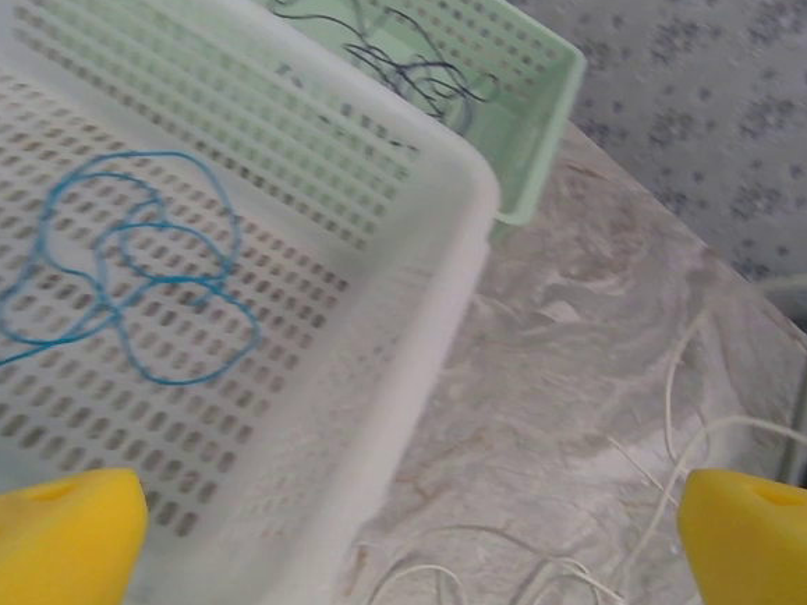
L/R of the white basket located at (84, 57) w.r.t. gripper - Left
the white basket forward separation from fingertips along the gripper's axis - 28 centimetres
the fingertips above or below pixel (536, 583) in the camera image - Above
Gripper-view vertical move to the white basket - Up
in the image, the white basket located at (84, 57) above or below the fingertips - Above
